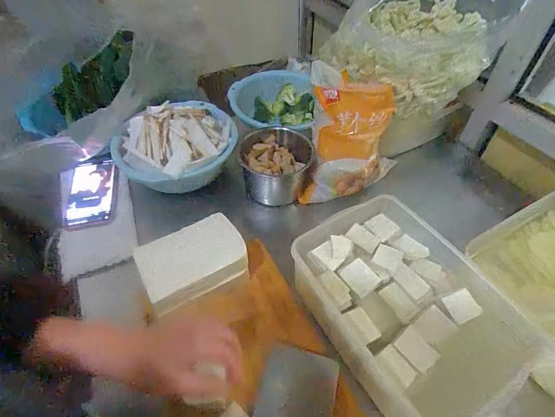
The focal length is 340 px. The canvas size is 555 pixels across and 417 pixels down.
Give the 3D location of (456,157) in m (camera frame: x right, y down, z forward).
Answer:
(0.392, -0.111, 0.725)

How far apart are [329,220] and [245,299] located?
0.522 feet

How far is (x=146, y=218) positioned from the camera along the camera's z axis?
59.3 centimetres

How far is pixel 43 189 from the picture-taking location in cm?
61.3

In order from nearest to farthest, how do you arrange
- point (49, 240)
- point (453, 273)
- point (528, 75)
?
point (453, 273), point (49, 240), point (528, 75)

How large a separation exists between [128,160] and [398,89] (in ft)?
1.56

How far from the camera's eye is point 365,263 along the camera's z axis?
46.4 cm

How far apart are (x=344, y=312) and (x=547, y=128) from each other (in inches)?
21.97

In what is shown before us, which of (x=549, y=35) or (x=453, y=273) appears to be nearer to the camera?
(x=453, y=273)

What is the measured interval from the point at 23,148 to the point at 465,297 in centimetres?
75.4

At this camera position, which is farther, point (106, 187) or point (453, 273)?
point (106, 187)

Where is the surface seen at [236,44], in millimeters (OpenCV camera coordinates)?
(-114, -456, 927)

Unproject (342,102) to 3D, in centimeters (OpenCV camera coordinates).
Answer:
(10.5, -17.2, 53.8)

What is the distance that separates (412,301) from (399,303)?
0.72 inches

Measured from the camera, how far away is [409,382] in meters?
0.37

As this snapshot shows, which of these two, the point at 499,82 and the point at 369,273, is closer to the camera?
the point at 369,273

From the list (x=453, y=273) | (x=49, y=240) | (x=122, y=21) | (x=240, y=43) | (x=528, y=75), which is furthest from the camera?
(x=240, y=43)

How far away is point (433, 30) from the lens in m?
0.68

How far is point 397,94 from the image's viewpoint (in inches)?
23.17

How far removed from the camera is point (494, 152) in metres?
0.69

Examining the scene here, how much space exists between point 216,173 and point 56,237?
280 mm

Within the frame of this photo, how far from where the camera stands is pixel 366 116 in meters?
0.53

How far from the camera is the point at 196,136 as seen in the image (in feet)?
1.97
